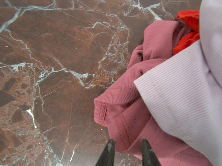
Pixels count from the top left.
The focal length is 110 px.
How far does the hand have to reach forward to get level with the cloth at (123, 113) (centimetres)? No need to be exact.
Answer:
around 3 centimetres
